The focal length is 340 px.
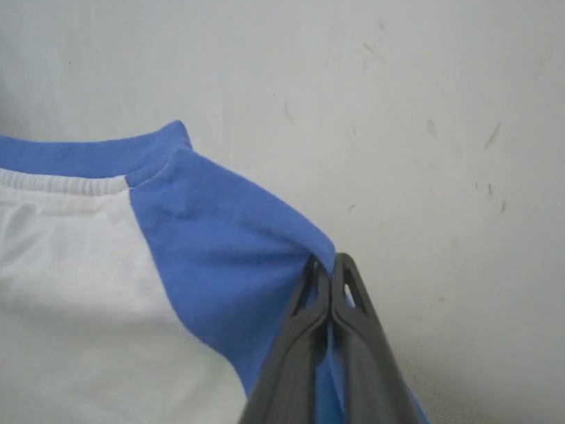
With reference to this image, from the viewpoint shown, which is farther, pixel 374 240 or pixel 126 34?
pixel 126 34

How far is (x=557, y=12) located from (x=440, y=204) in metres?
0.20

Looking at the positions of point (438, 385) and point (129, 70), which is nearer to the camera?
point (438, 385)

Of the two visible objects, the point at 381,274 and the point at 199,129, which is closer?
the point at 381,274

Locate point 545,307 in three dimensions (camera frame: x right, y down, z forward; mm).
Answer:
(281, 101, 319)

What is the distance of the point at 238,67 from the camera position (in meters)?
0.52

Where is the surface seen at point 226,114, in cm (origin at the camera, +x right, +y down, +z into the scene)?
(-8.5, -15.2, 57.0)

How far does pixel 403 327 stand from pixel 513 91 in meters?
0.33

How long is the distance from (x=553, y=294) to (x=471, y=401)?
0.21 meters

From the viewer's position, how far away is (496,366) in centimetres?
37.8

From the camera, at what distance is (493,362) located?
1.245ft

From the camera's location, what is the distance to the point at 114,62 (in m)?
0.75

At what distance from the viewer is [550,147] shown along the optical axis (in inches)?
10.98

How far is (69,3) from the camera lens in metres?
0.80

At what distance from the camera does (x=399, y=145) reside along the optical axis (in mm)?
382

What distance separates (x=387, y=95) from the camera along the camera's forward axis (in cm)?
37.4

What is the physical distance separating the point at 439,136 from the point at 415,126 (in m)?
0.03

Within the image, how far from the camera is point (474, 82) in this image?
308mm

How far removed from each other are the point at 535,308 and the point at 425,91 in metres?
0.26

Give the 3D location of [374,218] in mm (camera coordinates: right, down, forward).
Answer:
(120, 7, 439)

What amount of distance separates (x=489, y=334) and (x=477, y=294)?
0.06 m

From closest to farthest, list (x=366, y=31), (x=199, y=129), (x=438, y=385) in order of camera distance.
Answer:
(x=366, y=31) → (x=438, y=385) → (x=199, y=129)

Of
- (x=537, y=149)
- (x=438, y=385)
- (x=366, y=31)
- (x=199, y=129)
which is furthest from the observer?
(x=199, y=129)
